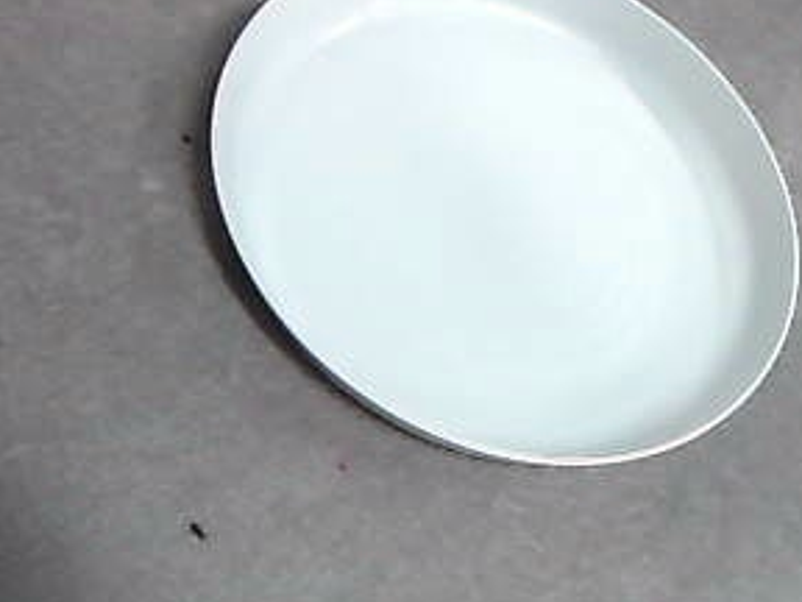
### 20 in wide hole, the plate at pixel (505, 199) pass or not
Yes

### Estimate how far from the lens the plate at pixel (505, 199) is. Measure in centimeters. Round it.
40

